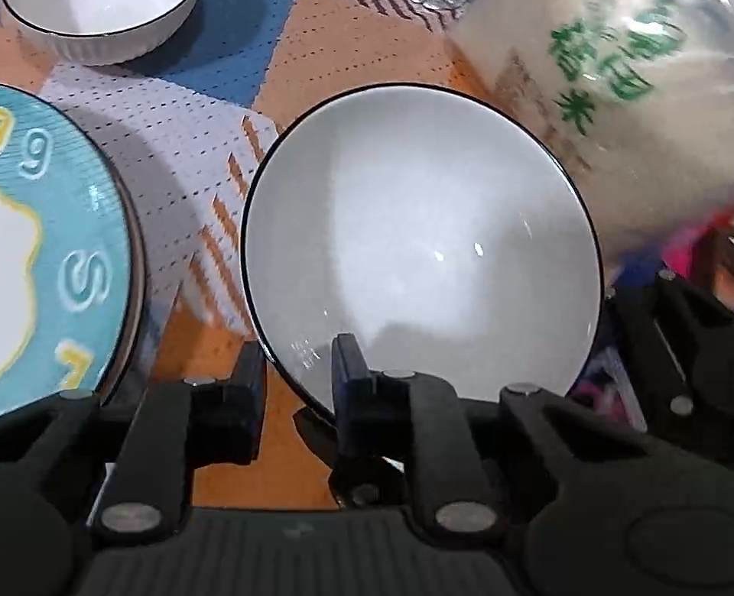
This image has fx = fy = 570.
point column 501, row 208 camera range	7.6 inches
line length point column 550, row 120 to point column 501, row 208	5.5 inches
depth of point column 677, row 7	9.3 inches
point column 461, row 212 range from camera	7.6 inches
